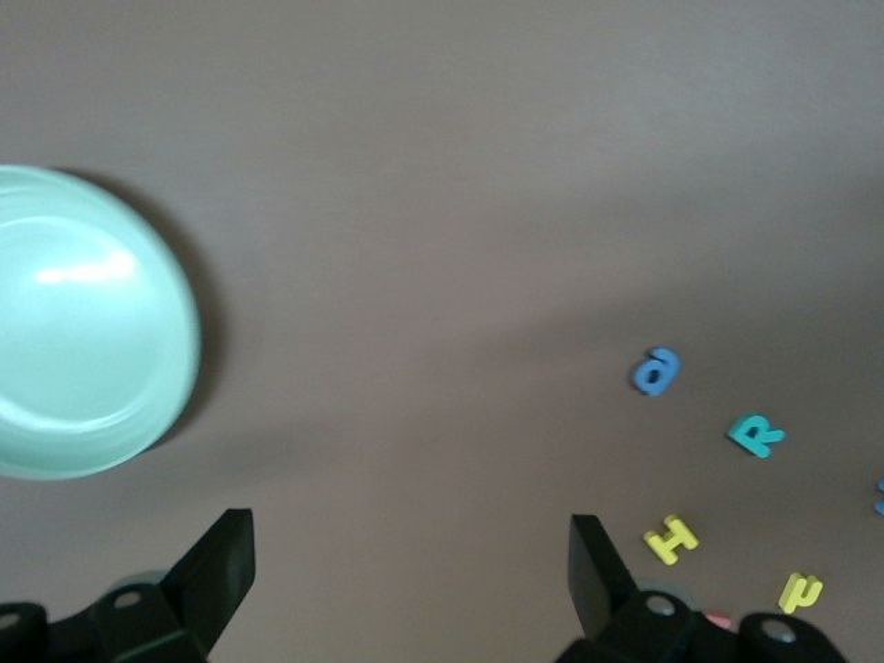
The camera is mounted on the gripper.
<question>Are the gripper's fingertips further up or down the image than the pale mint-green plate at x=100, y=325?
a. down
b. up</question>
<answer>a</answer>
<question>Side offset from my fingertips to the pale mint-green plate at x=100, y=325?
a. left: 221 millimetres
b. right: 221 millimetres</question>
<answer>a</answer>
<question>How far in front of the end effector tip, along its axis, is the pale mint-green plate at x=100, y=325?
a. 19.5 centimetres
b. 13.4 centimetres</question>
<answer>a</answer>
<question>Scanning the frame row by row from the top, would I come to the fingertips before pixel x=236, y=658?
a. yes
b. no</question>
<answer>a</answer>
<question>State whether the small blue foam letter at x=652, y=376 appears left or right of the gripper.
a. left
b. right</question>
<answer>b</answer>
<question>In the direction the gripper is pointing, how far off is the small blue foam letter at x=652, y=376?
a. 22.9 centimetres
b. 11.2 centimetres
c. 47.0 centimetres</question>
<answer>a</answer>
